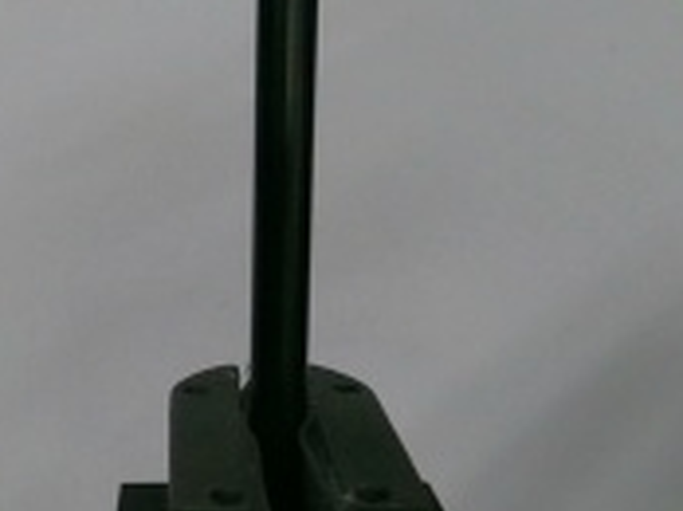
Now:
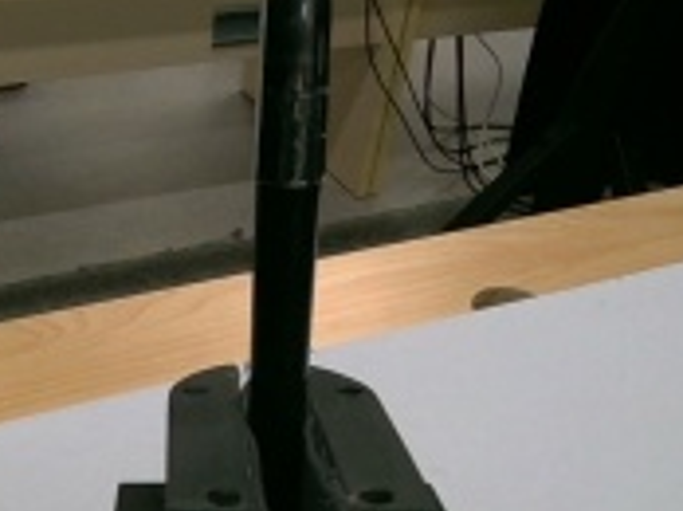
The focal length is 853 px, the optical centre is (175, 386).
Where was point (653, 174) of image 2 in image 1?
out of view
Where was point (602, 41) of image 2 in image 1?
out of view
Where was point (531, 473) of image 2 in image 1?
out of view
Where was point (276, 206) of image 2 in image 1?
on the gripper
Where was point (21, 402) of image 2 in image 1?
out of view
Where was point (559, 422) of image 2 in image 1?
out of view
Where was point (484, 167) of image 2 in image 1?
out of view
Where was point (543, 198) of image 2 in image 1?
out of view
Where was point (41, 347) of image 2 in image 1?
out of view
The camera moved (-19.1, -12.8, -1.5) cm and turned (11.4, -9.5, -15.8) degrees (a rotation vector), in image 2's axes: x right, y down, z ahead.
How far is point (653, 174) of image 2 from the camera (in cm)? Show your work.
Match in image 1: out of view, so can't triangulate
Depth by eye ≈ 140.6 cm
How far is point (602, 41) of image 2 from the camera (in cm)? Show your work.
Match in image 1: out of view, so can't triangulate
Depth by eye ≈ 131.7 cm
